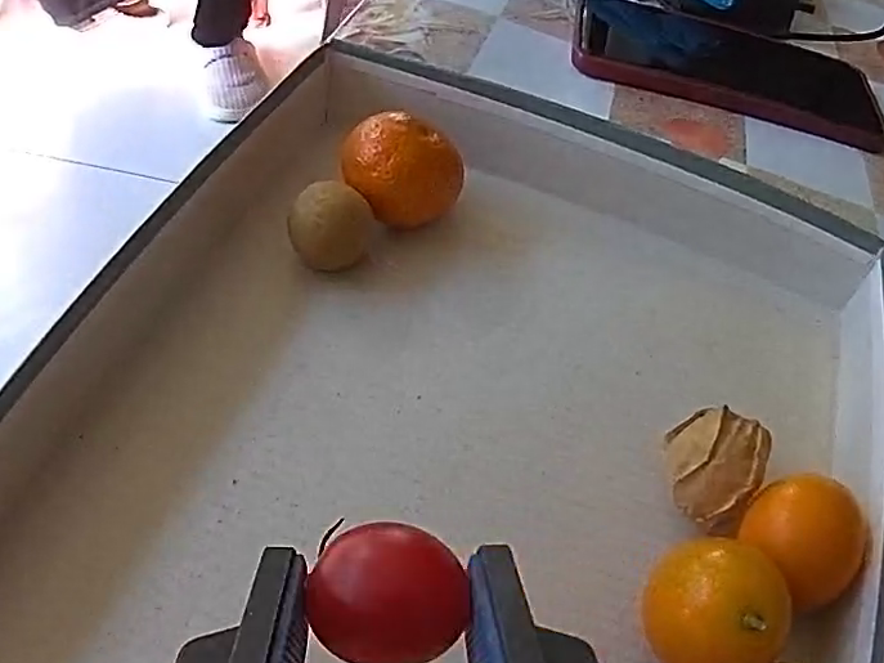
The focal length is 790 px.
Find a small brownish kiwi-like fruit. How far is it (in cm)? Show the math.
Position in the image: (332, 224)
Edges: (311, 183), (349, 271)
Size in pixels = √((349 − 311)² + (271 − 183)²) = 96 px
Physical size ≈ 2.8 cm
Depth = focal length × physical size ÷ size in pixels = 790 × 2.8 ÷ 96 = 23.0 cm
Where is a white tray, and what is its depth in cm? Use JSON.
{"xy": [866, 321], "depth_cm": 21.6}
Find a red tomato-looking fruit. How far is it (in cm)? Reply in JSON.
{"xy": [390, 591], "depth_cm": 10.9}
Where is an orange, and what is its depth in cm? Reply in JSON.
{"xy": [403, 170], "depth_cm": 22.7}
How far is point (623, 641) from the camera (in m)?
0.173
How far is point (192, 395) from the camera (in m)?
0.207
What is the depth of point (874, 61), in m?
0.369
